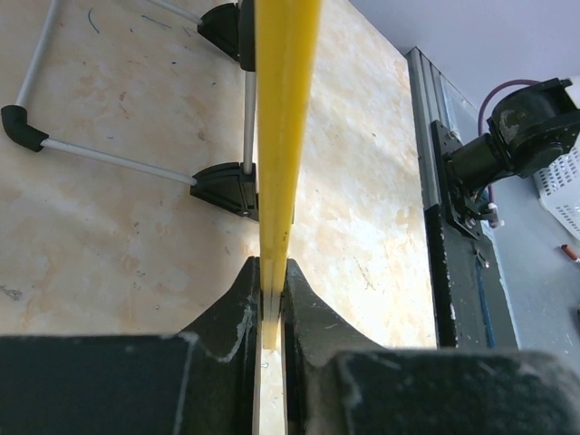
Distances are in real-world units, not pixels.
| distance the spot at (389, 287) to the spot at (576, 141) | 0.293 m |
| sensor-to-spot at (64, 232) distance | 0.181 m |
| nearer of the spot at (576, 141) and the spot at (363, 275) | the spot at (363, 275) |
| the spot at (389, 287) depth | 0.341 m |
